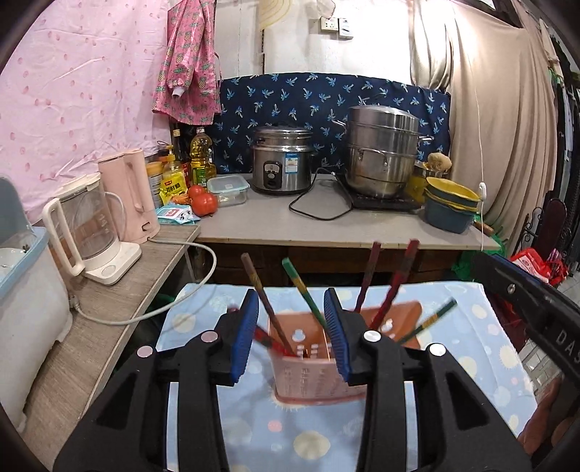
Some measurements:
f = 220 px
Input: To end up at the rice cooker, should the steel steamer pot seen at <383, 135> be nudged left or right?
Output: left
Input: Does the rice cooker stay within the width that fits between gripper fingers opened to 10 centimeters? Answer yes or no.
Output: no
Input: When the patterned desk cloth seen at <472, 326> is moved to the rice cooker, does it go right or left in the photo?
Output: left
